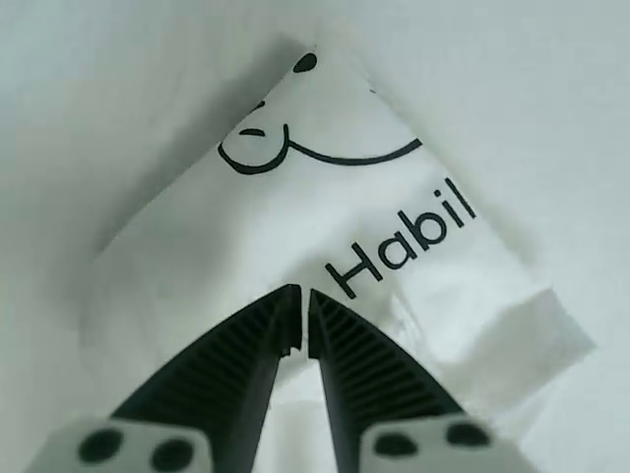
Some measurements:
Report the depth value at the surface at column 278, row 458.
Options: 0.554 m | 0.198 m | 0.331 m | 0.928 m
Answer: 0.198 m
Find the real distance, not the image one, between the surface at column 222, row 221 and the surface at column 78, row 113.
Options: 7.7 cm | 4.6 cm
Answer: 7.7 cm
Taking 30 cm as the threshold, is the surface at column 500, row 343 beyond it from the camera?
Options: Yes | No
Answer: No
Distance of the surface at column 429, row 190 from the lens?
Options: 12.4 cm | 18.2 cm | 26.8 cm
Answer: 18.2 cm
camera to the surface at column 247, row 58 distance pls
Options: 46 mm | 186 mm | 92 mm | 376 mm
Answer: 186 mm
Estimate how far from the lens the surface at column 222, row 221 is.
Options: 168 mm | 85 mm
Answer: 168 mm
